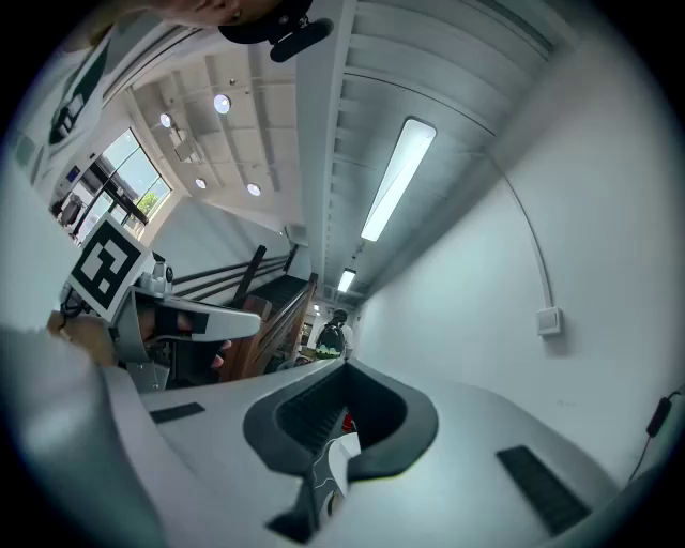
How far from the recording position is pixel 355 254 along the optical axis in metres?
2.642

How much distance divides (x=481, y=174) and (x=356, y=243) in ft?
5.715

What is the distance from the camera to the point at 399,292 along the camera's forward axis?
1.875 meters

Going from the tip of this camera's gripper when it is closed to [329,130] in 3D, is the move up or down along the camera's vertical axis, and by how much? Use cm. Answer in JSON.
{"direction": "up", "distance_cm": 108.5}

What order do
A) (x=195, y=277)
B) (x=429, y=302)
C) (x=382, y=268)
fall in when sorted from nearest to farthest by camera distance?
(x=429, y=302), (x=195, y=277), (x=382, y=268)

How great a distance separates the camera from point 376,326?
2333 millimetres

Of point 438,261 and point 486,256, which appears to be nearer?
point 486,256

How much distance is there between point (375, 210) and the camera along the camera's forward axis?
1.274 meters

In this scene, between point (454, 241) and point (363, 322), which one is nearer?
point (454, 241)

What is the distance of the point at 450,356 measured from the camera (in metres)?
0.780

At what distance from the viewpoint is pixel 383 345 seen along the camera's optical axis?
1846 millimetres

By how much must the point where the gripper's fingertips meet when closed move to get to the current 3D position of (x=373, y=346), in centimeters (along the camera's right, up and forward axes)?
(40.0, -94.2, 208.4)

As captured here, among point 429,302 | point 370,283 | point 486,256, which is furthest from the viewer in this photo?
point 370,283

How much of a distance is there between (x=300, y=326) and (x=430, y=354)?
7.824 ft

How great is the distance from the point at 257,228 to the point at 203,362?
3.429 metres

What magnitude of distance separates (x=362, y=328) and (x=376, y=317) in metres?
0.761

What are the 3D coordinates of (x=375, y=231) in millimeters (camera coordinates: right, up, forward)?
(286, 435, 1511)

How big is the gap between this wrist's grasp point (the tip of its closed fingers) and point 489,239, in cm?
105.8

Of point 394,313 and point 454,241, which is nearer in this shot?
point 454,241

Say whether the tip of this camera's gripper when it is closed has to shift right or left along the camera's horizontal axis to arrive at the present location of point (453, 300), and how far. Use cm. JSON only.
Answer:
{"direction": "right", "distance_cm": 70.3}

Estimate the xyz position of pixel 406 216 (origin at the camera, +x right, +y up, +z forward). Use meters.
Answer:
(0.673, 0.668, 1.670)

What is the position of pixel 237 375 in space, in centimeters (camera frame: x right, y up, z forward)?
(-72.4, -65.7, 86.1)

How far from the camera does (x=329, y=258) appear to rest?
118.79 inches

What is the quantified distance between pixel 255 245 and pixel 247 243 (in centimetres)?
26.8

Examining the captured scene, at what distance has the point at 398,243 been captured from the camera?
210.4cm

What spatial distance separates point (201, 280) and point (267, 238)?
1.875m

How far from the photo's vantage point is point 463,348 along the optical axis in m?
0.706
